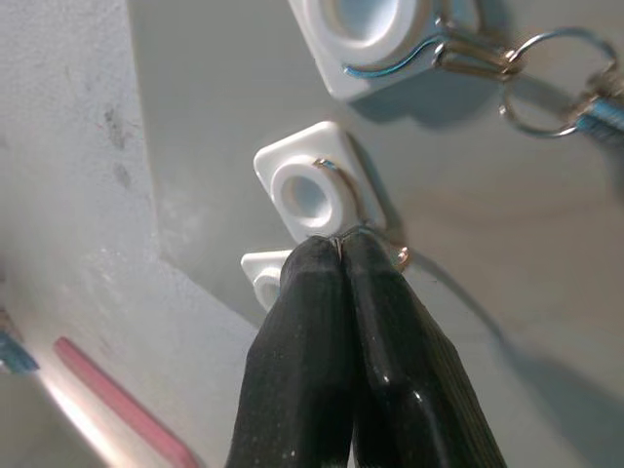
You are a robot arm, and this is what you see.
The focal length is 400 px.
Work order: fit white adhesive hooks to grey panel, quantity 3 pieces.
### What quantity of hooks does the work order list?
The work order lists 3 pieces.

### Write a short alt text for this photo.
A black gripper reaches toward one of several white hooks mounted on a grey panel.

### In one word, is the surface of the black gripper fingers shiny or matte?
Shiny

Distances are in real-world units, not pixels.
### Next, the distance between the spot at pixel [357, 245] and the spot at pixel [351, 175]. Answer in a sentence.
Measured point to point, the spot at pixel [357, 245] and the spot at pixel [351, 175] are 4.1 cm apart.

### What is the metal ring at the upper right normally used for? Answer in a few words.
Holding keys or small items

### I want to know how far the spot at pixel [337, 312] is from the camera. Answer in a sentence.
The spot at pixel [337, 312] has a depth from the camera of 6.7 cm.

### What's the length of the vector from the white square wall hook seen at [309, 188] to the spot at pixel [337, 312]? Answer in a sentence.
A string stretched from the white square wall hook seen at [309, 188] to the spot at pixel [337, 312] would measure 7.4 cm.

